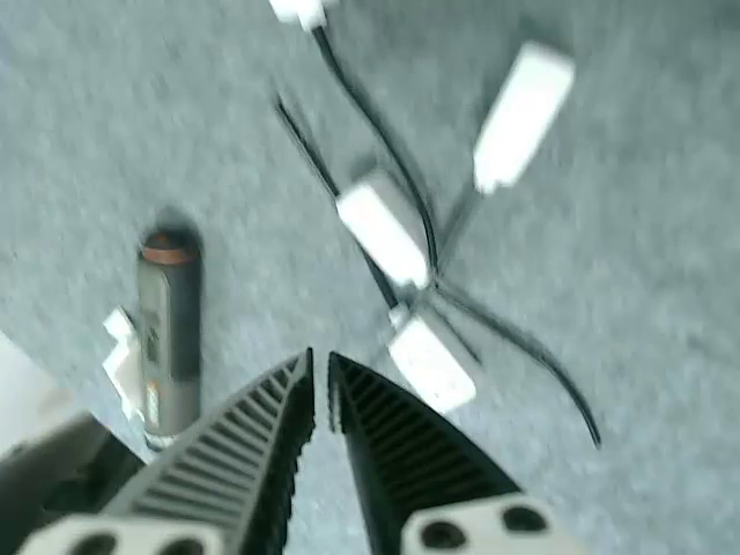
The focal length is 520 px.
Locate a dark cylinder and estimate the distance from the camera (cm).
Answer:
(168,312), 31.9 cm

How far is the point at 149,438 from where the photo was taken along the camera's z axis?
1.228 ft

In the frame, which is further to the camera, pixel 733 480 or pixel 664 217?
pixel 733 480

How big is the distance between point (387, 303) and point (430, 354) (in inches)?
1.47

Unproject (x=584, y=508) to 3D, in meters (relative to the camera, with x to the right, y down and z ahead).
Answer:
(0.120, 0.127, 0.290)

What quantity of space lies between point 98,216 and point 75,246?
0.129 ft

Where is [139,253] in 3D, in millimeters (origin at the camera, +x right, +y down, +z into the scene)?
(-135, -15, 310)

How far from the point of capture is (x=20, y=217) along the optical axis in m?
0.391

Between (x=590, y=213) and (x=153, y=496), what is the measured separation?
0.686ft

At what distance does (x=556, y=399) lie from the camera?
0.272m

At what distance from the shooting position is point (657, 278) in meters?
0.231

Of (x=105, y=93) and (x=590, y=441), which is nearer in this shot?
(x=590, y=441)

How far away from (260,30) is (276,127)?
0.047 metres

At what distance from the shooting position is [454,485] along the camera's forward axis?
8.5cm

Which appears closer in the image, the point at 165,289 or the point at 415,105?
the point at 415,105

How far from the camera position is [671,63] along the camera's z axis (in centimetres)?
20.0

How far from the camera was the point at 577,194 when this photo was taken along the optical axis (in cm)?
23.1

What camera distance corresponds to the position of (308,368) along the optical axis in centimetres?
12.1
